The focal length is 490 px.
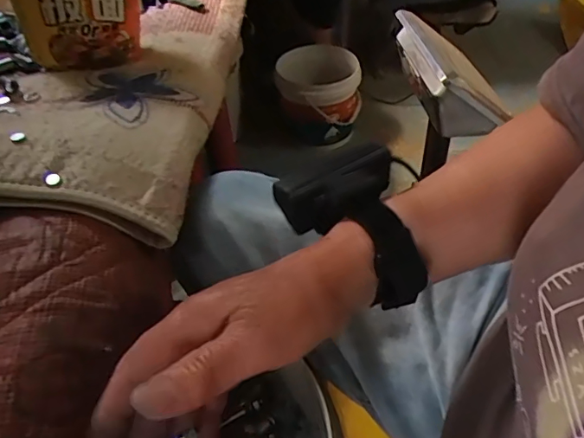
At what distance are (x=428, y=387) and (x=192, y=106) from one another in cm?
32.4

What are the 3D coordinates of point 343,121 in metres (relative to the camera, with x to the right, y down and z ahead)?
(0.125, -0.238, 1.201)

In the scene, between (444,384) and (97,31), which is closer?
(444,384)

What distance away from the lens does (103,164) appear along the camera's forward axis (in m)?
0.387

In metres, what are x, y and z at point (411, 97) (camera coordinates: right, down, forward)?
(0.332, -0.337, 1.355)

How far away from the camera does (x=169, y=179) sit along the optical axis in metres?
0.400

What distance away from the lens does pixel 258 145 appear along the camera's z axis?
119.8 centimetres

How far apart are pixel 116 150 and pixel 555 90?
1.039 ft

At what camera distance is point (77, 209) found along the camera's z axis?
36.6 cm

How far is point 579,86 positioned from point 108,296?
0.320 m

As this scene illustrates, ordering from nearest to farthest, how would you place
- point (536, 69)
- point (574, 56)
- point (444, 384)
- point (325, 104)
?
point (574, 56) → point (444, 384) → point (325, 104) → point (536, 69)

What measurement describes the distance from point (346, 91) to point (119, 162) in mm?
832

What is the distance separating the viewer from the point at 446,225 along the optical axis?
0.886 feet

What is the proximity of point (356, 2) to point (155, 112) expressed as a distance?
1.027 m

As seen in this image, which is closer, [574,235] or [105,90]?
[574,235]

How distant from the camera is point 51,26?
0.501m

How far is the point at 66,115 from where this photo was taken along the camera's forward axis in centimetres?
43.8

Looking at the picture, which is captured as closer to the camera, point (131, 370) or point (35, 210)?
point (131, 370)

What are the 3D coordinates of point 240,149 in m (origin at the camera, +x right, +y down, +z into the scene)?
(-0.123, -0.169, 1.205)

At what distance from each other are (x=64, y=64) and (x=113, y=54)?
0.050m

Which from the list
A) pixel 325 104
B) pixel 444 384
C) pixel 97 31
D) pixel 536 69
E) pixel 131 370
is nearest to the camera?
pixel 131 370

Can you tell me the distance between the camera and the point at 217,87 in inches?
21.06

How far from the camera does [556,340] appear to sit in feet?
0.589
